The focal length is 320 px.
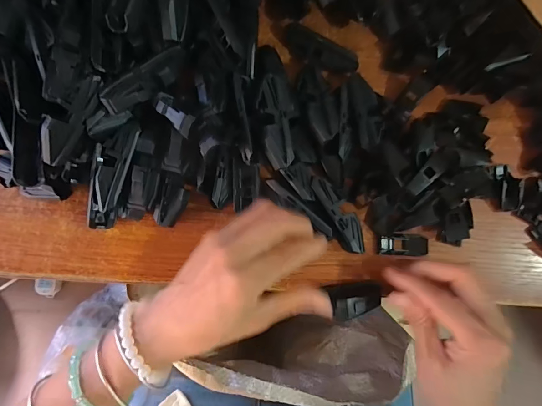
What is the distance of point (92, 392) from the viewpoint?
0.215 metres

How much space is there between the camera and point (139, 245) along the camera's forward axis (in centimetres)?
27.1

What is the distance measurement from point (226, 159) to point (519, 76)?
26.4cm

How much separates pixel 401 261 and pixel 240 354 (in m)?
0.329

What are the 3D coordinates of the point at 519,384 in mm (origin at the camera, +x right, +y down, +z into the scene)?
(708, 518, 912)

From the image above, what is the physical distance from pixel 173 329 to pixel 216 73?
189mm

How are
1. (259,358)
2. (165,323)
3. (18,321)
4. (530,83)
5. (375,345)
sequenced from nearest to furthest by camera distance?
(165,323) → (530,83) → (375,345) → (259,358) → (18,321)

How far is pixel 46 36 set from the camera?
0.250 metres

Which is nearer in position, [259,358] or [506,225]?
[506,225]

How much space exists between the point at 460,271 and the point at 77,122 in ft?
1.001

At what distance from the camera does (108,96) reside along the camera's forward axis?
0.749ft

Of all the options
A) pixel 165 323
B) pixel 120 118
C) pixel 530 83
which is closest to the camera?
pixel 165 323

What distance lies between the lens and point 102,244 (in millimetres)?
270

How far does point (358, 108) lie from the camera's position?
0.272 meters

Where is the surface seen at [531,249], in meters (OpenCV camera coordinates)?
(0.225, 0.040, 0.277)

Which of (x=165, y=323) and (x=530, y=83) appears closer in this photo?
(x=165, y=323)

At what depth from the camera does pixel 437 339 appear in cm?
22.5

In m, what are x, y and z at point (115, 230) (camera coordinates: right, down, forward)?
(-0.132, 0.024, 0.273)

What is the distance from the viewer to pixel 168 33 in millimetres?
242

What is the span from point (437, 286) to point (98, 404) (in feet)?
0.817

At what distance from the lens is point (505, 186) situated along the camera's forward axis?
10.71 inches

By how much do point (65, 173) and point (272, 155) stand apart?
166 mm
